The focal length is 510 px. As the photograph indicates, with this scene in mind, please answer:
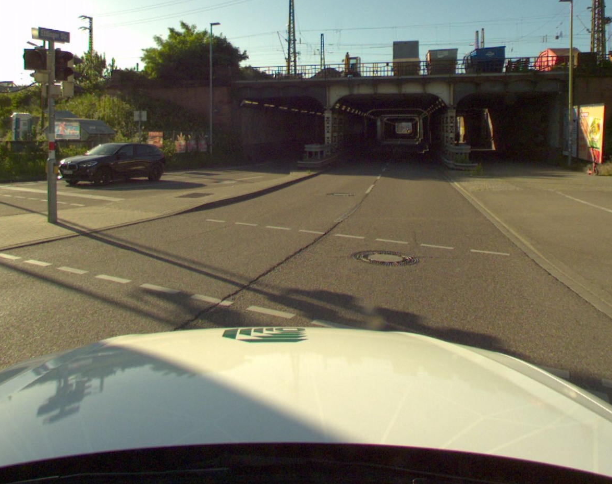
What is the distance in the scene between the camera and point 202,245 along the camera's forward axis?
24.3ft

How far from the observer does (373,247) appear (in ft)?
25.1

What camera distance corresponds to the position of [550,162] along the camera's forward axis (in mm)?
31788

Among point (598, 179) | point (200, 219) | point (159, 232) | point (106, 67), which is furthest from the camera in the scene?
point (106, 67)

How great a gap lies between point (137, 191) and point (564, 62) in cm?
2740

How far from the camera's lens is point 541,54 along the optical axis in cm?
3506

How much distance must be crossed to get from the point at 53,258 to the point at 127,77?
3232cm

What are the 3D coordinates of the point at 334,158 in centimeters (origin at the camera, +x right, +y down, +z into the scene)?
(174, -534, 3286)

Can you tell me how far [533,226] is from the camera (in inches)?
380

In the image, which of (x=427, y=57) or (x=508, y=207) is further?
(x=427, y=57)

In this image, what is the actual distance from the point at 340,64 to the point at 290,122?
1758cm

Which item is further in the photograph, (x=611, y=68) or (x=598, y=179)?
(x=611, y=68)

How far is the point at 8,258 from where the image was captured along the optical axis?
6383mm

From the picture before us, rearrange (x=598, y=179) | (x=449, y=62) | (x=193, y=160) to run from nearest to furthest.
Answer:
1. (x=598, y=179)
2. (x=193, y=160)
3. (x=449, y=62)

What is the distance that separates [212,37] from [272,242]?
3170cm

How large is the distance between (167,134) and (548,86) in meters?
23.4

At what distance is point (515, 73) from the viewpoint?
30.4 meters

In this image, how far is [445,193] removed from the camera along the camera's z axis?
51.5 feet

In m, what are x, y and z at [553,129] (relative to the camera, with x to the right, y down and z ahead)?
(15.41, -7.10, 32.67)

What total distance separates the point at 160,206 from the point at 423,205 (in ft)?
20.9

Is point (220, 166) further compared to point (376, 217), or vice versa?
point (220, 166)

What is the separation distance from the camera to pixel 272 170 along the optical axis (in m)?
27.7

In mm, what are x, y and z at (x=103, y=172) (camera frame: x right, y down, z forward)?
(-7172, -2342, 17150)
